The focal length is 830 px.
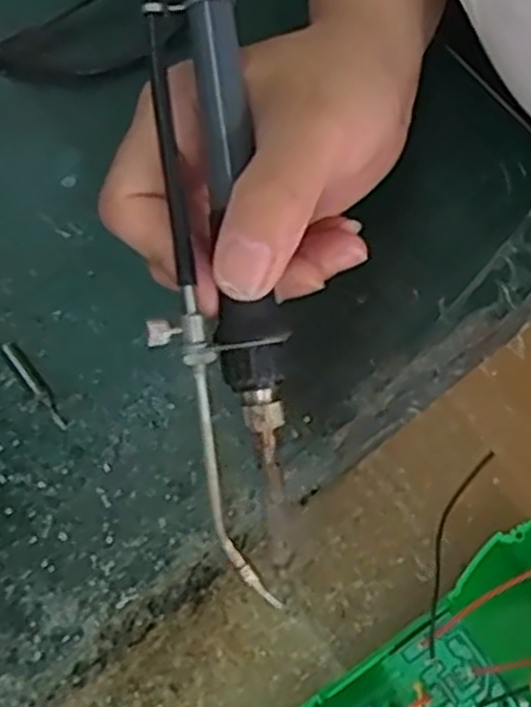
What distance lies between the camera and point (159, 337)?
230 millimetres

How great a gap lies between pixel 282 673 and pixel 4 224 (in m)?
0.20

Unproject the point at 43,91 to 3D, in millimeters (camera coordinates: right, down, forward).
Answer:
(-89, -108, 353)

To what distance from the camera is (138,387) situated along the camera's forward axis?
0.32m

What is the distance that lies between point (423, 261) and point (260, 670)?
6.16 inches

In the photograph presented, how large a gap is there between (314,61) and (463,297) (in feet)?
0.34

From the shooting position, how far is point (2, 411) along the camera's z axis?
317 mm

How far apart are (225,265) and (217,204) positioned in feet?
0.08

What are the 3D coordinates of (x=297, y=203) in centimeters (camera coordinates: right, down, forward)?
(1.0, -4.1, 22.5)

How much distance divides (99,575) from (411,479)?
114mm

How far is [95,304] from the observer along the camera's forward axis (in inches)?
12.80

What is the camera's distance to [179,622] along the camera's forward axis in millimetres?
282

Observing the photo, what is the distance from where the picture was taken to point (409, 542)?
10.93 inches

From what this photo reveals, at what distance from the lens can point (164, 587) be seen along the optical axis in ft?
0.96

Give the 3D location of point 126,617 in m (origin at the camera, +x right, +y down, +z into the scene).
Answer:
(-0.046, 0.091, 0.290)

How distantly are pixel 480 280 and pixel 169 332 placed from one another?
0.430 feet

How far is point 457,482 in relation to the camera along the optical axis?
280 mm

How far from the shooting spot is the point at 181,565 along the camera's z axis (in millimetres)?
293
